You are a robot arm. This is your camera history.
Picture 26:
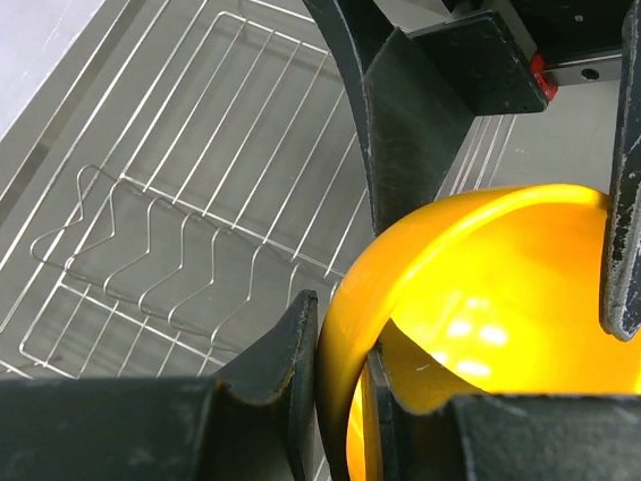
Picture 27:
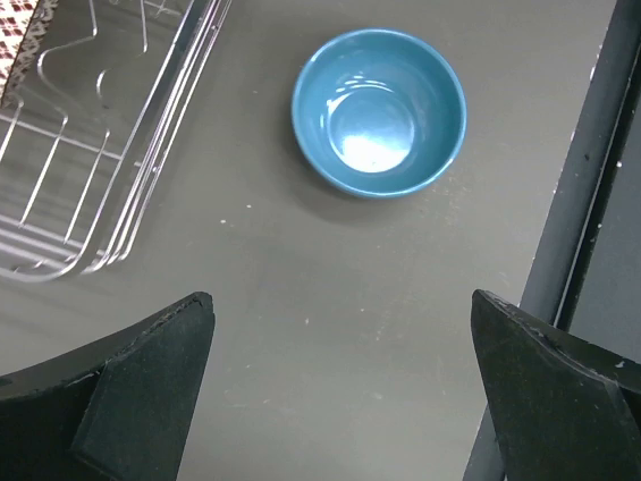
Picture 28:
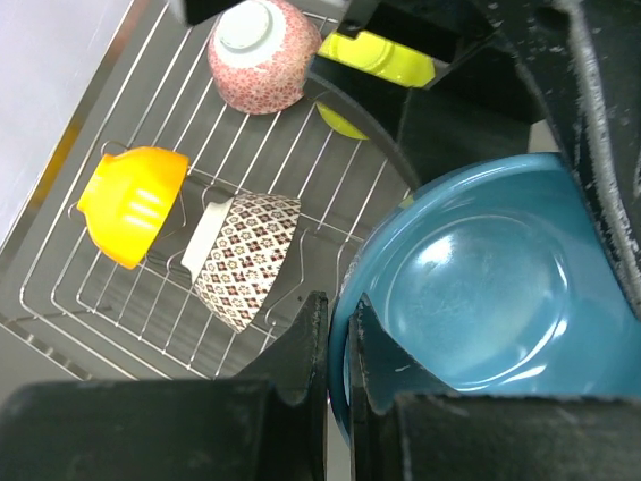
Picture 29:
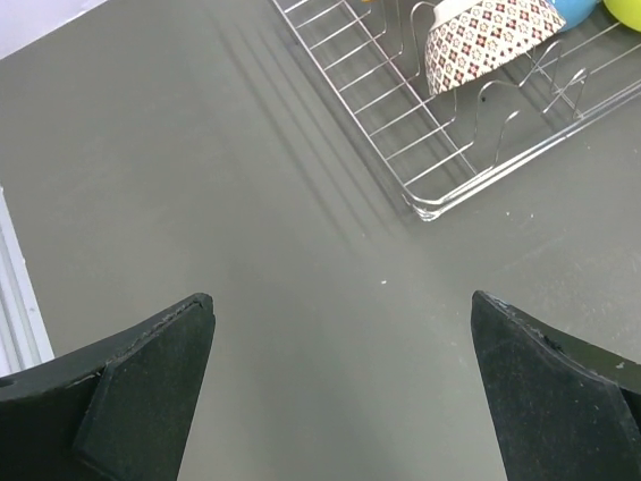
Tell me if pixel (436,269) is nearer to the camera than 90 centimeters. Yep.
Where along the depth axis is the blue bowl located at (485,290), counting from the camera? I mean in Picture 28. Around 16.0 centimeters.
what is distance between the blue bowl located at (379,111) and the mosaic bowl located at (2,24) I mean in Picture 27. Around 22.5 centimeters.
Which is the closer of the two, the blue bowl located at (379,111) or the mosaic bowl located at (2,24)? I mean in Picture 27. The mosaic bowl.
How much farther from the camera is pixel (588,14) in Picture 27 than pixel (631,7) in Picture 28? 25.4 centimeters.
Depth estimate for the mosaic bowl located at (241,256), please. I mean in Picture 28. Around 30.6 centimeters.
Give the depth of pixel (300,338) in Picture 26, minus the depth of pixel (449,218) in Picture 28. -4.8 centimeters.
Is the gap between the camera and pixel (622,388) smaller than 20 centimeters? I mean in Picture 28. Yep.
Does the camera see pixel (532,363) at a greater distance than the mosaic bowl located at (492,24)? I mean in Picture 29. Nope.
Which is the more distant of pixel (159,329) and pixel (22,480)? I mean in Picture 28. Pixel (159,329).
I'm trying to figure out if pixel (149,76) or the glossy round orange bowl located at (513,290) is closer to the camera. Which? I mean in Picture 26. The glossy round orange bowl located at (513,290).
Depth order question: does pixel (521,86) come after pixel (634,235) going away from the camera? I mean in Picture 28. Yep.
